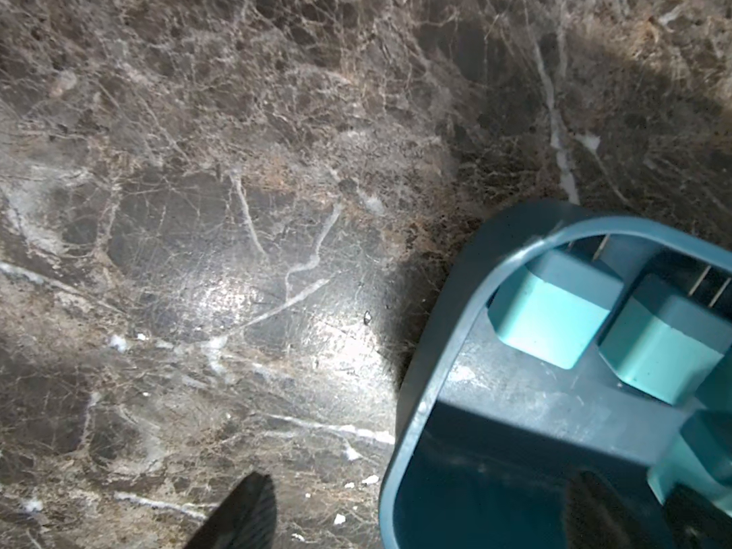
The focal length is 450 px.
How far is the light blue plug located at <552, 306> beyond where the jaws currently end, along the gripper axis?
9.2cm.
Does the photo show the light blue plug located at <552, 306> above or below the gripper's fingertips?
Above.
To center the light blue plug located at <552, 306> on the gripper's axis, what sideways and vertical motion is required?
Right: 5.6cm; down: 2.0cm.
